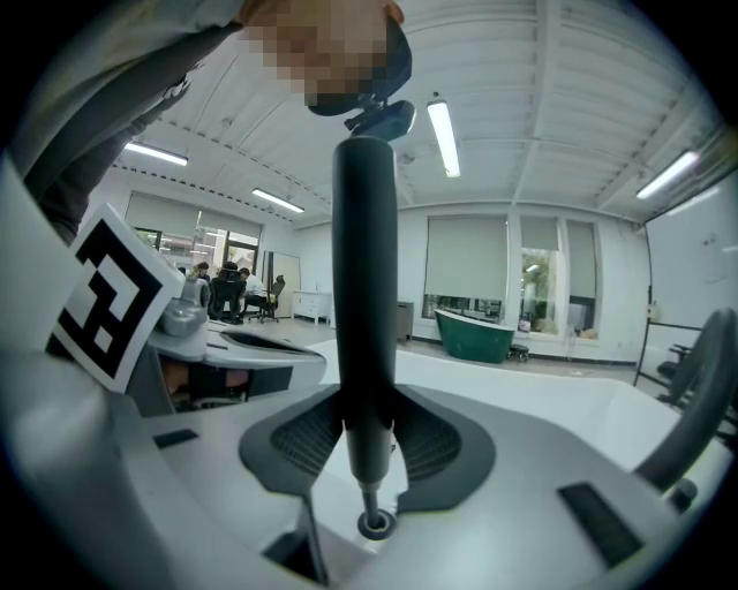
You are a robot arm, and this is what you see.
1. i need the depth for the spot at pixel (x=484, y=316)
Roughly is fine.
It's roughly 284 centimeters from the lens.
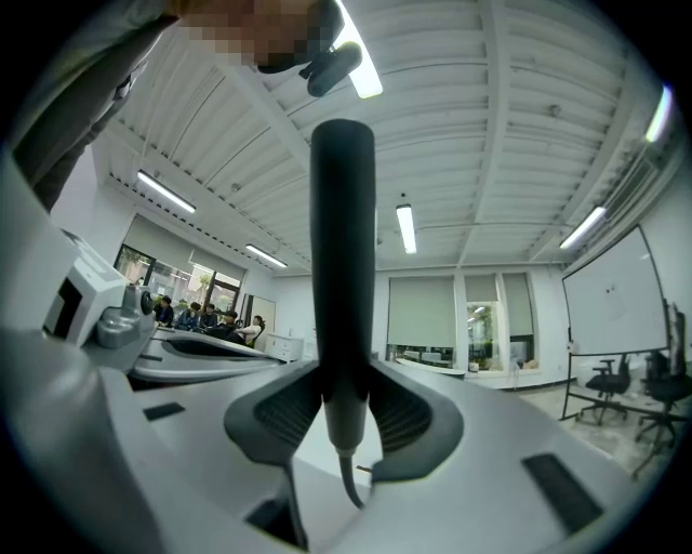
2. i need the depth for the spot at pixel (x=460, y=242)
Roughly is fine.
It's roughly 273 centimeters from the lens.
